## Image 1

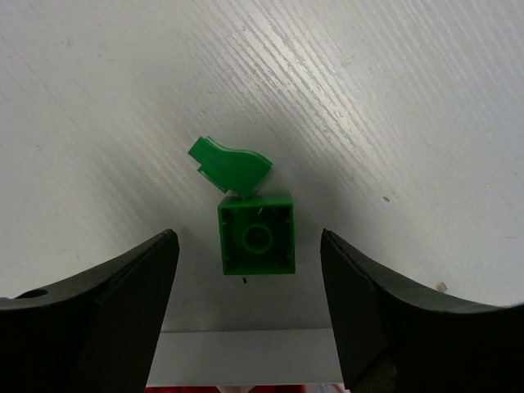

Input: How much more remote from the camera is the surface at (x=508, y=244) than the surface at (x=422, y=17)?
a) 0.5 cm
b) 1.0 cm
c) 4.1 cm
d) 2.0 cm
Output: d
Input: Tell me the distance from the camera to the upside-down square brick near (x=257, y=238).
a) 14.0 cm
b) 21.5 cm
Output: a
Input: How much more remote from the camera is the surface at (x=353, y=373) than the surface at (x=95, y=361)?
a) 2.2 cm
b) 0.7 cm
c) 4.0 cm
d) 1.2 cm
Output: a
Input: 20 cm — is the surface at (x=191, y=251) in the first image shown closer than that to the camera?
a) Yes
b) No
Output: a
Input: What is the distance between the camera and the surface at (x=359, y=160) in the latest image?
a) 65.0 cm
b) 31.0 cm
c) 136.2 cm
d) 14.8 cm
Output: d
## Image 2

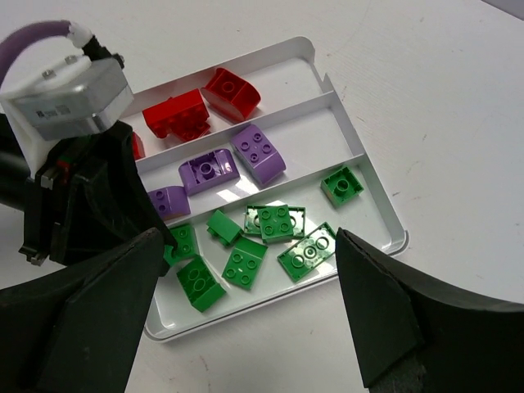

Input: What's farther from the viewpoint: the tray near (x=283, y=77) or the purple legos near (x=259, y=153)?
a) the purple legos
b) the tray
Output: b
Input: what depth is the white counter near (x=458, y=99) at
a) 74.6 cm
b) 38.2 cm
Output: b
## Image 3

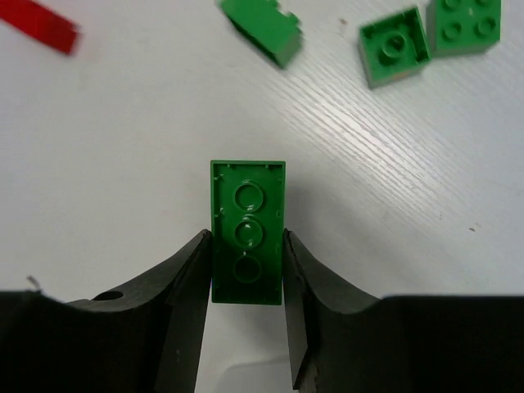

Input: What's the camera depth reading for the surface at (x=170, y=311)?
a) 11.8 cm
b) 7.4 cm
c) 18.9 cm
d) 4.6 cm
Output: b
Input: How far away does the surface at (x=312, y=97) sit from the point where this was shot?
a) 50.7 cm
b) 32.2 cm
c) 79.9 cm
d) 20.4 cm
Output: d
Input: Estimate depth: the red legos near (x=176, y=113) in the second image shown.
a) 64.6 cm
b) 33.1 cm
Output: b
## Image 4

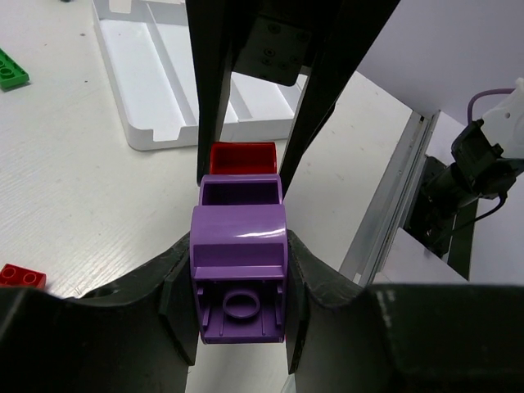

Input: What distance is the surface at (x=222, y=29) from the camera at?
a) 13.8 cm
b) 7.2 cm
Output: a
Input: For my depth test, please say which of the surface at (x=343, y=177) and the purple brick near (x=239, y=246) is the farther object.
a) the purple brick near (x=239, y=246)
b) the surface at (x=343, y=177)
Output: b
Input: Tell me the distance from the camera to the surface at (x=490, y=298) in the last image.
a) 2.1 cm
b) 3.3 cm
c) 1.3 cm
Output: b
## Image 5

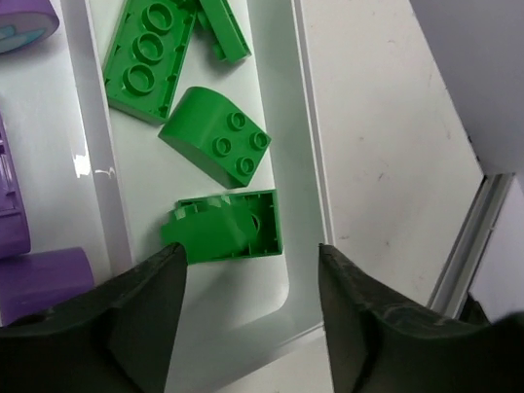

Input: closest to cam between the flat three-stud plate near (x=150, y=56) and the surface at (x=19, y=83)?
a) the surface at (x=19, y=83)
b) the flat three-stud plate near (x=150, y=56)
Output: a
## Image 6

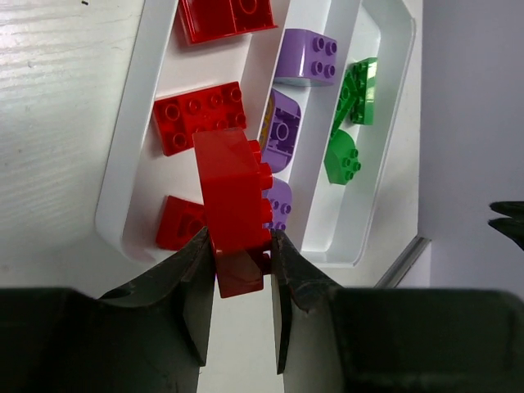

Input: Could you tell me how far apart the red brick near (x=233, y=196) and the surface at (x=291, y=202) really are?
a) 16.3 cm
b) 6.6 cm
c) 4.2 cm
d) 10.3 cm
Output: a
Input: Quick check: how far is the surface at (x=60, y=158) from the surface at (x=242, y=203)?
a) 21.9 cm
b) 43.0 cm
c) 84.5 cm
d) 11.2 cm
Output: d
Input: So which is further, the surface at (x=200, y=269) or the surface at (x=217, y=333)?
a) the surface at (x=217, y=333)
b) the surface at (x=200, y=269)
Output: a
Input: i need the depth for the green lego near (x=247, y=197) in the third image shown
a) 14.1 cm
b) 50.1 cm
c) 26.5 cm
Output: a
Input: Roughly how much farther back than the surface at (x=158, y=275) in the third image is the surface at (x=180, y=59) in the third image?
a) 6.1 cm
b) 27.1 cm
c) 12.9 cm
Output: c
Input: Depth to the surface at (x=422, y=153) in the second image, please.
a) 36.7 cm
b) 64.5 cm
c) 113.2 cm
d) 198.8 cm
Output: a
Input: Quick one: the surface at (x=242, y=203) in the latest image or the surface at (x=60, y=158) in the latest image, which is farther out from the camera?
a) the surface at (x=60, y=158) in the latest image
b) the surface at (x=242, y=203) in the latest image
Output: a
